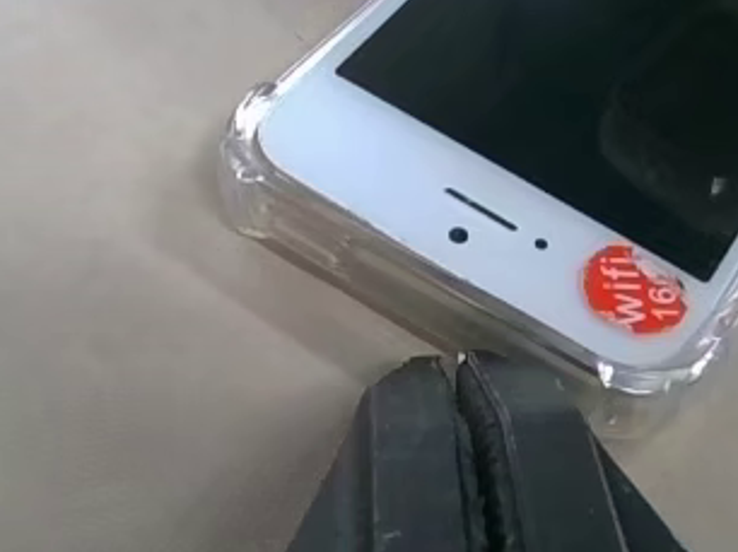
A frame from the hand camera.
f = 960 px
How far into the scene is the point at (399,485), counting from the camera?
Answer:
roughly 6.8 cm
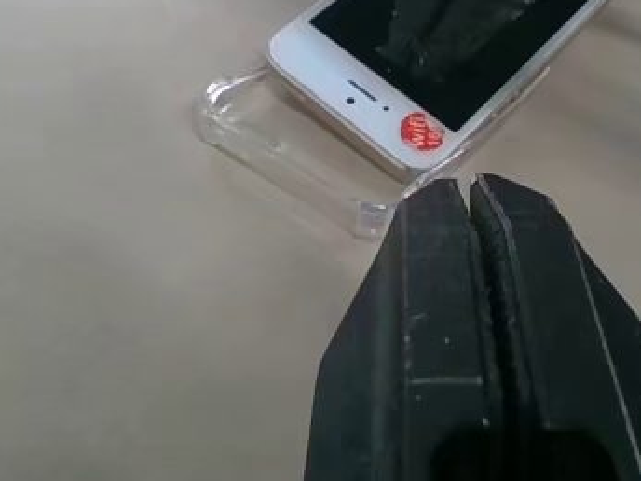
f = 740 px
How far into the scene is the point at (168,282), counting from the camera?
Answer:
roughly 16.5 cm
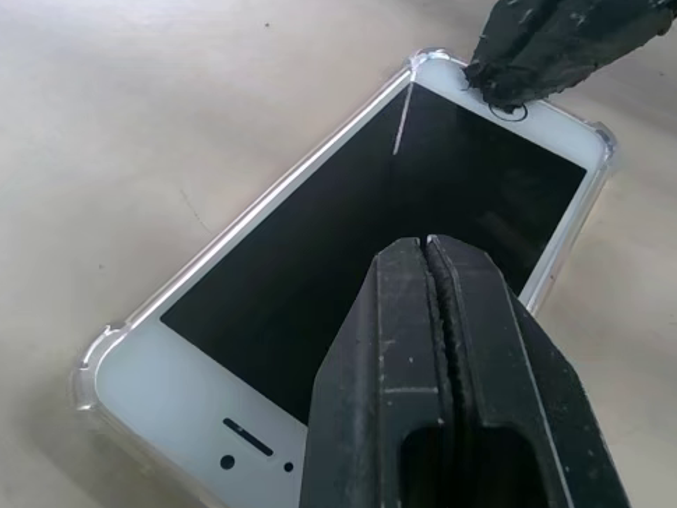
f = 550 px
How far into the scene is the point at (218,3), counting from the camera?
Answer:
roughly 16.6 cm
